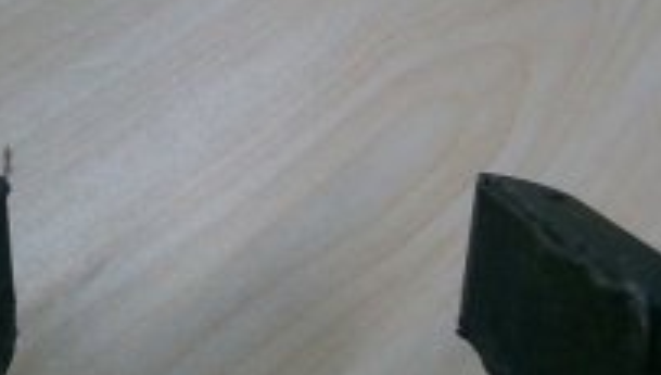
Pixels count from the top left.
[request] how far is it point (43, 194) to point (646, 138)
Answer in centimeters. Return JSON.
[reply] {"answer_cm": 12.9}
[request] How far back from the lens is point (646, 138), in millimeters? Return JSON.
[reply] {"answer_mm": 170}
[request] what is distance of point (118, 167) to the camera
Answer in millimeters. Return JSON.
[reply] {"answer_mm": 128}
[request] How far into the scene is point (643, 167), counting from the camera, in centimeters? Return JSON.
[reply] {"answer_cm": 16.6}
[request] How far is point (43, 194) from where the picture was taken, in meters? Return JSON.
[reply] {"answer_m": 0.122}
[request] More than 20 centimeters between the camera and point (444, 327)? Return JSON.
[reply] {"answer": false}
